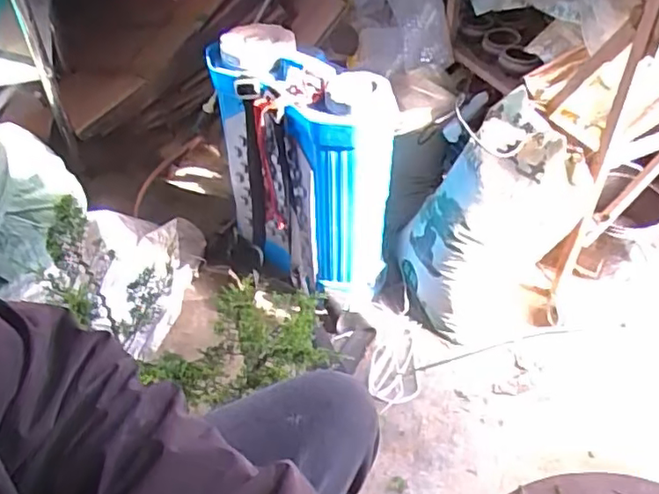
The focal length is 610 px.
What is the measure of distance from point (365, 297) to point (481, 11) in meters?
0.666

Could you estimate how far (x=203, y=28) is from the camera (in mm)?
1441

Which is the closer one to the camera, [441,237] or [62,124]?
[441,237]

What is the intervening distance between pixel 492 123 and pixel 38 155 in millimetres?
898

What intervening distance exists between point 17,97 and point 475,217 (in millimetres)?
1353

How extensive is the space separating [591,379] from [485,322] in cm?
21.5

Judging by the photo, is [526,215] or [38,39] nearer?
[526,215]

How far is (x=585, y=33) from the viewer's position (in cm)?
120.4

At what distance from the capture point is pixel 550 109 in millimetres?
1146

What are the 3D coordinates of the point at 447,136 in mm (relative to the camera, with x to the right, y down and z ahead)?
(242, -226, 1256)

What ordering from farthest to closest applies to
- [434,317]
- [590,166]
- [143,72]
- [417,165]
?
[143,72]
[417,165]
[434,317]
[590,166]

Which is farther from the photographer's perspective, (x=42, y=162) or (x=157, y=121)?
(x=157, y=121)

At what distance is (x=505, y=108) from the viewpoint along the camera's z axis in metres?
1.090

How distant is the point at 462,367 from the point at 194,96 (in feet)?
2.821

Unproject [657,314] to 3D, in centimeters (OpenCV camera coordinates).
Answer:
(65.9, 13.6, 123.3)

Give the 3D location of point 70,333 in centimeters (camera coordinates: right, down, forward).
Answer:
(-14.0, 4.7, 33.0)

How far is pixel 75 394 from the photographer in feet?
1.014

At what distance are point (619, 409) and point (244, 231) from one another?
78.0cm

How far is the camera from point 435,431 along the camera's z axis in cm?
105.3

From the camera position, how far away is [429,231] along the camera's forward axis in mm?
1164

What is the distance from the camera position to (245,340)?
0.863 metres

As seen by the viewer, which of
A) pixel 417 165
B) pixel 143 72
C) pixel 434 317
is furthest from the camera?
pixel 143 72

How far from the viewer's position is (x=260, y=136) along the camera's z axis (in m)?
1.018
